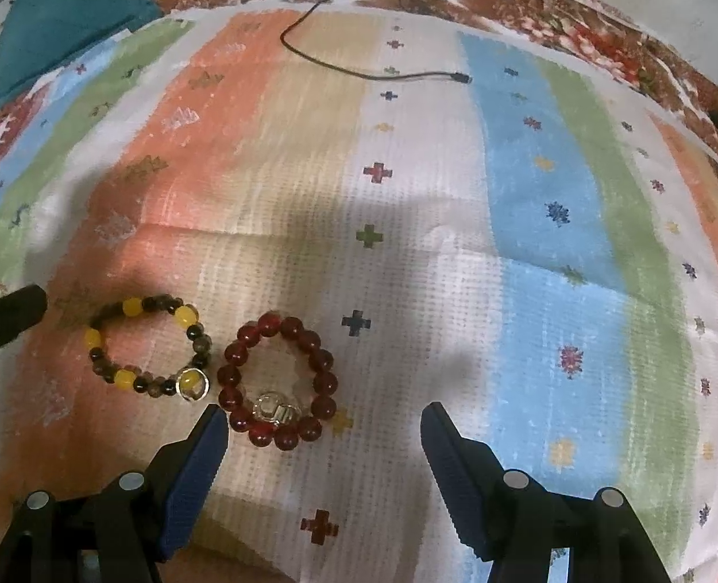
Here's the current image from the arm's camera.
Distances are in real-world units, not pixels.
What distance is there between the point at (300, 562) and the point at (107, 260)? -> I get 23.2 centimetres.
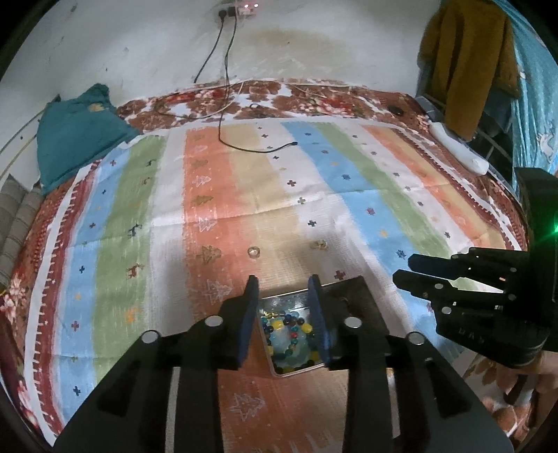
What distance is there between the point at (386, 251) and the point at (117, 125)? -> I get 89.2 centimetres.
